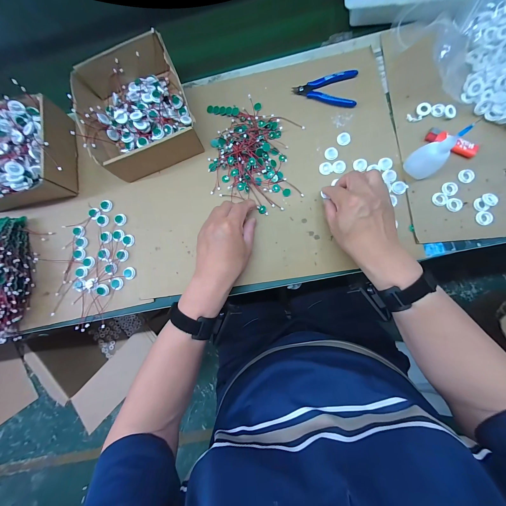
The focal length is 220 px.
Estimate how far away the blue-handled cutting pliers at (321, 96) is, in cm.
41.3
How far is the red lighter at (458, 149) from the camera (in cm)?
37.1
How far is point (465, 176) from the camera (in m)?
0.36
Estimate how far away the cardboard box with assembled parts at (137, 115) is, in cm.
41.0
